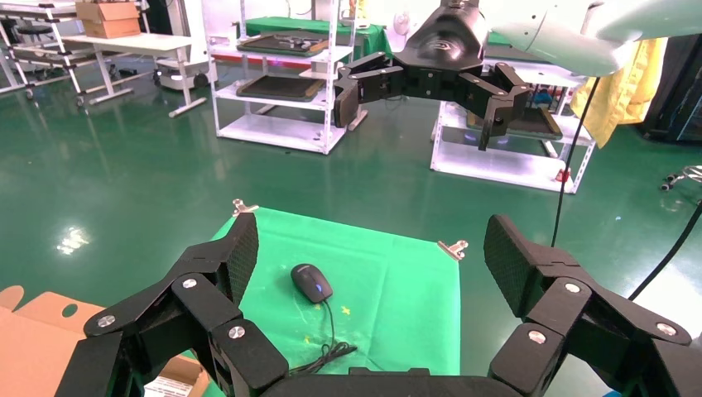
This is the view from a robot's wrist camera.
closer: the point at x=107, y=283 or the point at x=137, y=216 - The point at x=107, y=283
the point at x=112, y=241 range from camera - 1.61 m
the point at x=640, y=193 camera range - 2.14 m
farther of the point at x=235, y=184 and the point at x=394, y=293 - The point at x=235, y=184
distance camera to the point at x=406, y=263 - 0.82 m
